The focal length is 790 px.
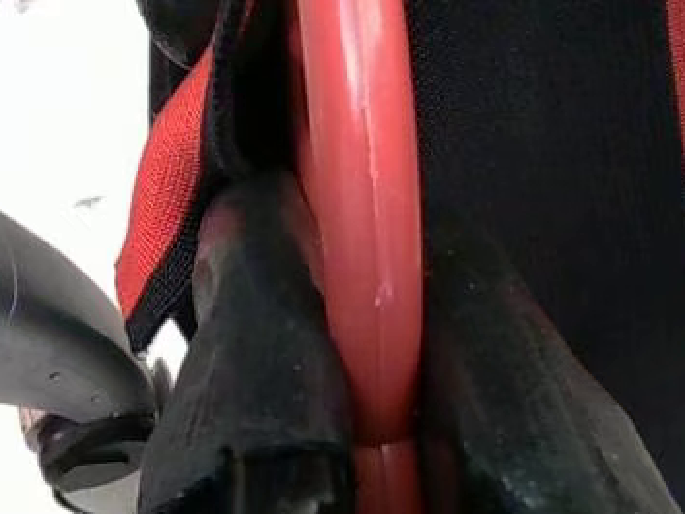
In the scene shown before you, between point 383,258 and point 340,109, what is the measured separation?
1.2cm

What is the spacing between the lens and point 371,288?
0.199ft

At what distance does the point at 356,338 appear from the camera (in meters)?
0.062

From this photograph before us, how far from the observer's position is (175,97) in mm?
91

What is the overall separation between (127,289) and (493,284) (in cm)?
5.2

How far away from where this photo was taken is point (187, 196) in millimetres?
91

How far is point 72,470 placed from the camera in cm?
41.9

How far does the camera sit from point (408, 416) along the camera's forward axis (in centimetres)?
6.4

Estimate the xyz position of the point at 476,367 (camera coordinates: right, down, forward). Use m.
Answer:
(0.010, 0.009, 0.061)

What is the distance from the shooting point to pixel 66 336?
0.350 m

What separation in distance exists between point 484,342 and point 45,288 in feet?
1.011

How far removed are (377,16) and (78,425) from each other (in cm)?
39.3

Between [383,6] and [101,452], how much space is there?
0.403m

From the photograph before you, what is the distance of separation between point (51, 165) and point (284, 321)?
0.954m

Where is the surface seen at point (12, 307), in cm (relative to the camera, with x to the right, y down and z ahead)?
(-13.8, 2.1, 31.6)

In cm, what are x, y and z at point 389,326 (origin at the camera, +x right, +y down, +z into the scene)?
(0.4, 0.6, 6.1)

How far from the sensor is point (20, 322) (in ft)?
1.053

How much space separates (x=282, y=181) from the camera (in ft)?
0.295
